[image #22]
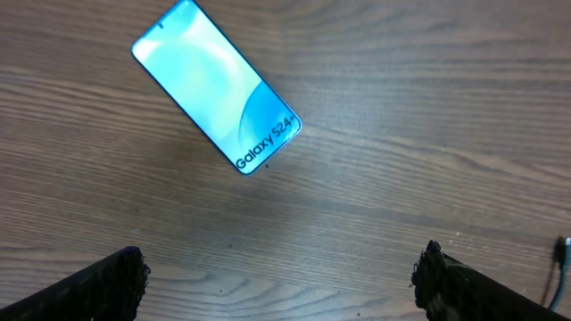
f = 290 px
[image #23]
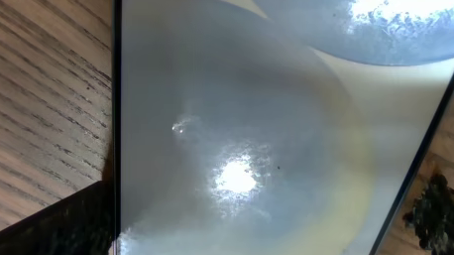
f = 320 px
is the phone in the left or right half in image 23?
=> right
